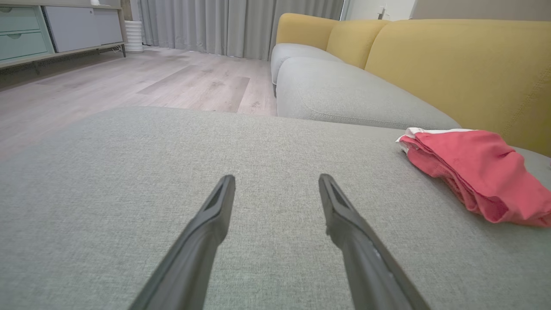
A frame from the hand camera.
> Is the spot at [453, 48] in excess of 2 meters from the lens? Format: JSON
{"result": false}
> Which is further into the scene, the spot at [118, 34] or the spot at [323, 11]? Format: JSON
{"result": "spot at [323, 11]"}
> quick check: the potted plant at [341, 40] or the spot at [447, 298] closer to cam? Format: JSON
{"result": null}
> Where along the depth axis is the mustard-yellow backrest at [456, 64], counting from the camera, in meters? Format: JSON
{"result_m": 0.76}
